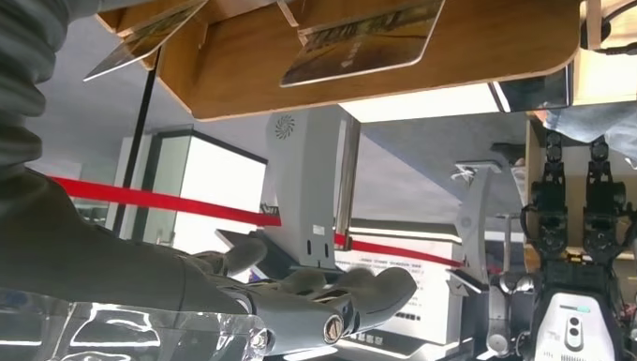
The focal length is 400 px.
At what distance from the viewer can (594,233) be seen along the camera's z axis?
1.683m

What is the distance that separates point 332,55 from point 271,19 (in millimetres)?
88

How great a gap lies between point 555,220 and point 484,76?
1.860 metres

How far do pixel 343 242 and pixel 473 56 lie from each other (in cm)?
162.9

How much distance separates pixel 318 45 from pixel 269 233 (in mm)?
1128

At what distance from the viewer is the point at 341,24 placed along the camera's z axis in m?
0.150

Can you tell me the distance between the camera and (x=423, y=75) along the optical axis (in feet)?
0.512

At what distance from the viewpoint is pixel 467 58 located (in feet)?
0.485

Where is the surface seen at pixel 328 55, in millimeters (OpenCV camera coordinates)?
(3, -43, 140)

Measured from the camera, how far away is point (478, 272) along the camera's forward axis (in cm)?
281.3

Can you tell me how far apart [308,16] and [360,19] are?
0.022 meters

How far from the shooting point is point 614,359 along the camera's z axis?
149.8 cm

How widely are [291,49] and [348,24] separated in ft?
0.175

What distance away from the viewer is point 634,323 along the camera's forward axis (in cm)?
165.2

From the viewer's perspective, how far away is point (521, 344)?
174.7cm

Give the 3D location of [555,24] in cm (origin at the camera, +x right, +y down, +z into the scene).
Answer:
(7.8, -5.1, 13.4)

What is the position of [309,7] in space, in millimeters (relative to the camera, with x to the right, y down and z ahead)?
(-4, -68, 158)

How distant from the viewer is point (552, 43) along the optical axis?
0.436 feet
